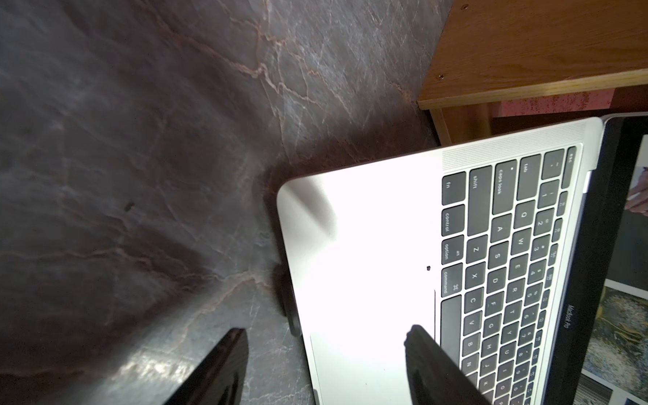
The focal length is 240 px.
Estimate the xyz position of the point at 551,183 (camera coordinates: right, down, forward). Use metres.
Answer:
(0.148, -0.012, 0.158)

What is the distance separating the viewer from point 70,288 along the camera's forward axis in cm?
7.8

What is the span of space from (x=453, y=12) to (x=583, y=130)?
0.193 metres

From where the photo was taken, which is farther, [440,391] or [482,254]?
[482,254]

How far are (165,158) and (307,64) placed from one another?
87 millimetres

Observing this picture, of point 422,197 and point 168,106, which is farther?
point 422,197

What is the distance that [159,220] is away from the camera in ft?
0.304

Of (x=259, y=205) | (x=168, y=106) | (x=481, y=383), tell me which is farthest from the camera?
(x=481, y=383)

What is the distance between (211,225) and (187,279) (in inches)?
0.89

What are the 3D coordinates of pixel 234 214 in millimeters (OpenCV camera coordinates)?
(-42, 5, 114)

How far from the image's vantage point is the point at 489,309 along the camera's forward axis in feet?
0.580

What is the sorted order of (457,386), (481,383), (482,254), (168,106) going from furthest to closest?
(481,383)
(482,254)
(168,106)
(457,386)

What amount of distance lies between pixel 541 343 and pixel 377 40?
0.265 meters

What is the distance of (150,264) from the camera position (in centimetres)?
9.3

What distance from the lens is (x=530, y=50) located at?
0.629 feet

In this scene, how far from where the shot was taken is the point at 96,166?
0.078m

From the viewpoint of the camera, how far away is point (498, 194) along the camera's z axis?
0.490ft

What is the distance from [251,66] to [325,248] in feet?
0.293

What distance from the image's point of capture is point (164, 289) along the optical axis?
9.7 centimetres

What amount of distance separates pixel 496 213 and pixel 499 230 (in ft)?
0.043

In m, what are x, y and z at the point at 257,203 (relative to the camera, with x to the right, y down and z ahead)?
(-0.033, 0.000, 0.123)

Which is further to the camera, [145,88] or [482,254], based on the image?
[482,254]

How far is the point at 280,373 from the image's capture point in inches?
5.85
